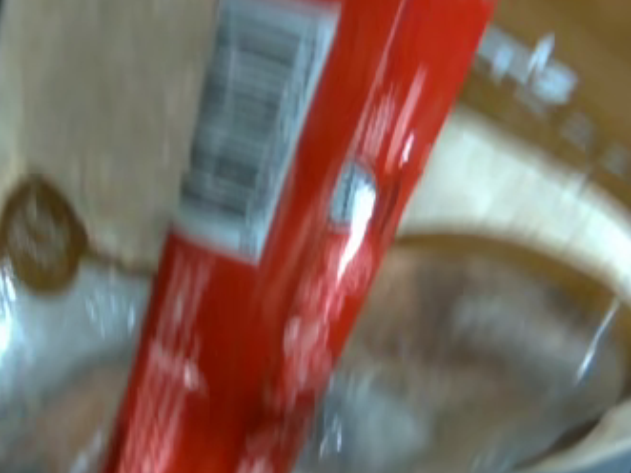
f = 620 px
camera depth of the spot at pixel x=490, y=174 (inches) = 4
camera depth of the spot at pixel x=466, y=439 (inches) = 4
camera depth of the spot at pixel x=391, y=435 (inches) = 4
